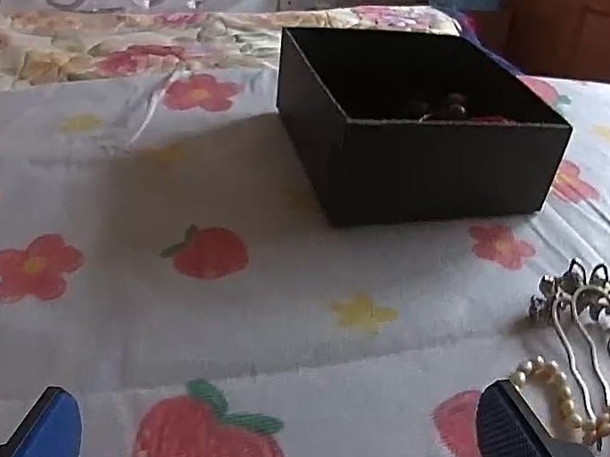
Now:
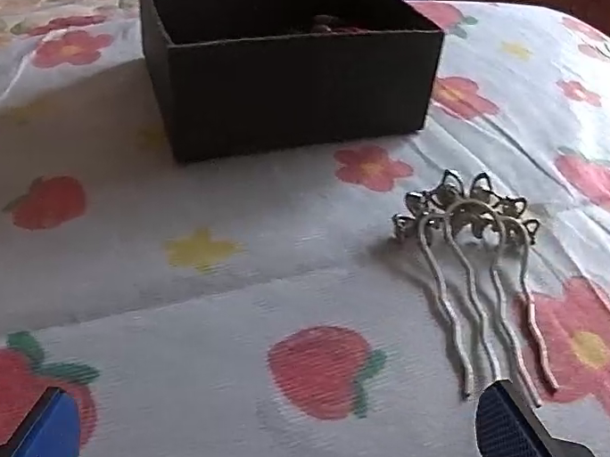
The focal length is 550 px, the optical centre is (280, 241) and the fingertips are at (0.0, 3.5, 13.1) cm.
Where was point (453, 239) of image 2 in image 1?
[579, 321]
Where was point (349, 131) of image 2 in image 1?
[481, 209]
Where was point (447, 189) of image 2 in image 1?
[573, 276]
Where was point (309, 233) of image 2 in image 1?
[455, 305]
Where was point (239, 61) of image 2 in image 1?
[405, 144]
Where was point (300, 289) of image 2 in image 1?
[453, 357]
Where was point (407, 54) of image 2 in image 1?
[541, 146]
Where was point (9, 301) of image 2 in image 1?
[181, 348]
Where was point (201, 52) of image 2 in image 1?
[373, 129]
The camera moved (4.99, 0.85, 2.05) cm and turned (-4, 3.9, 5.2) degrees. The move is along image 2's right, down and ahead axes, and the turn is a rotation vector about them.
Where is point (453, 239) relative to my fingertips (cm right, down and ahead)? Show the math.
Match in image 1: (579, 321)
Lens distortion: too large to triangulate
Estimated depth ≈ 21.0 cm
Right of the camera ≈ 6.9 cm
Down from the camera ≈ -0.1 cm
From the fingertips = (right, down, depth) - fingertips = (6.9, -0.1, 21.0) - (0.0, 3.5, 13.1) = (6.9, -3.6, 7.9) cm
Between the fingers? no
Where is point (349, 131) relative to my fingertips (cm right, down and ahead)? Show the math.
Match in image 1: (481, 209)
Lens distortion: too large to triangulate
Estimated depth ≈ 25.5 cm
Right of the camera = (x - centre x) * depth / focal length = (349 - 280) * 25.5 / 550 = 3.2 cm
Down from the camera = (y - centre y) * depth / focal length = (131 - 241) * 25.5 / 550 = -5.1 cm
From the fingertips = (right, down, depth) - fingertips = (3.2, -5.1, 25.5) - (0.0, 3.5, 13.1) = (3.2, -8.6, 12.4) cm
Between the fingers? no
